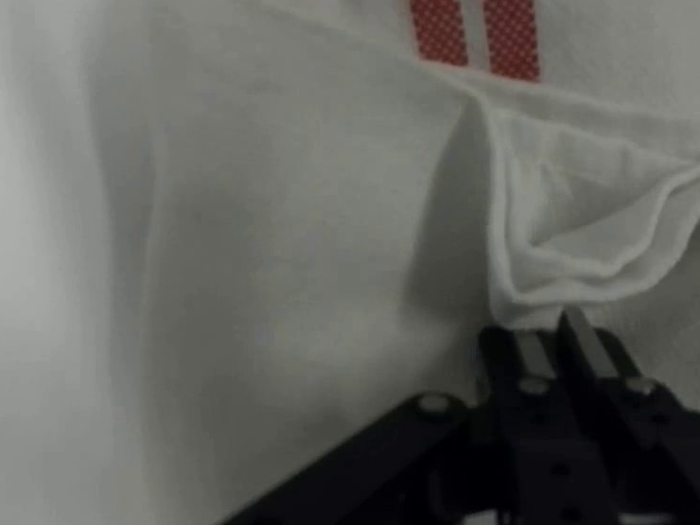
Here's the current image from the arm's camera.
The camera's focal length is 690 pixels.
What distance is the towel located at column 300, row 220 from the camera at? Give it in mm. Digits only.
161
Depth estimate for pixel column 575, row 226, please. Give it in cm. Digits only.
16.4
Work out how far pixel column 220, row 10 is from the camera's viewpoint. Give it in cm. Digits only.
15.3
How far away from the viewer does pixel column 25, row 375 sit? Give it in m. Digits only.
0.171
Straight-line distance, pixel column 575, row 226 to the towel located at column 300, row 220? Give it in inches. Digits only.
2.6
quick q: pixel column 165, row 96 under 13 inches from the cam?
yep
